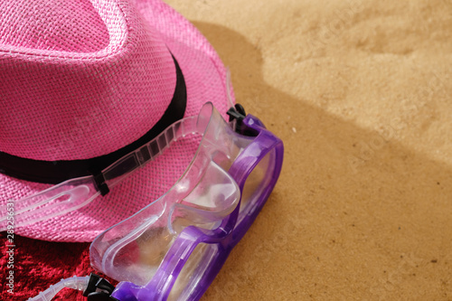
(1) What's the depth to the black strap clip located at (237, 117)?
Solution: ~42.5 cm
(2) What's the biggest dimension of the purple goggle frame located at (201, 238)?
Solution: ~14.9 cm
